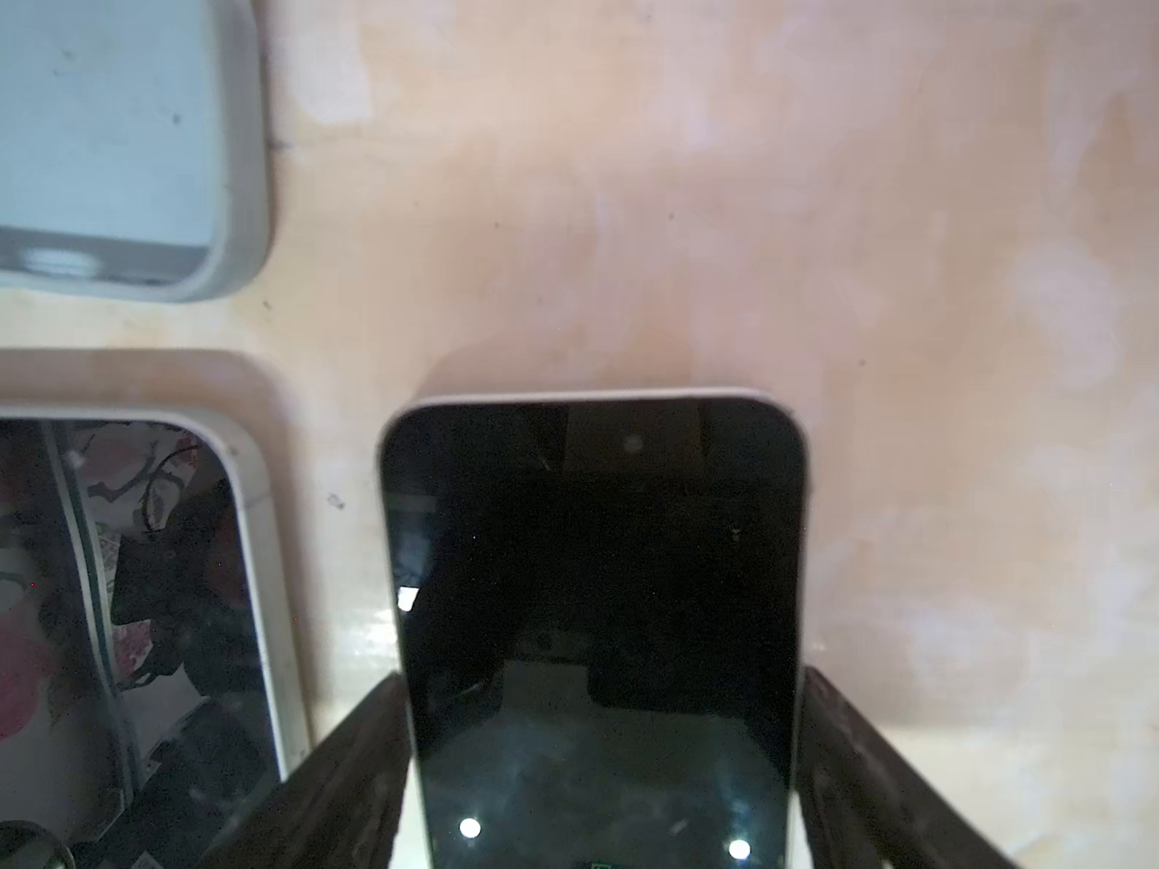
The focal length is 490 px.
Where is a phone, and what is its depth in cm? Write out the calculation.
Location: (597, 527)
Opposite edges: (399, 639), (799, 632)
Apparent span = √((799 − 399)² + (639 − 632)²) = 400 px
Actual span ≈ 6.9 cm
Distance = focal length × actual span ÷ apparent span = 490 × 6.9 ÷ 400 = 8.5 cm
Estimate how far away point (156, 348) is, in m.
0.087
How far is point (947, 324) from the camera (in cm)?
8.3
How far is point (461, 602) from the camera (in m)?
0.084
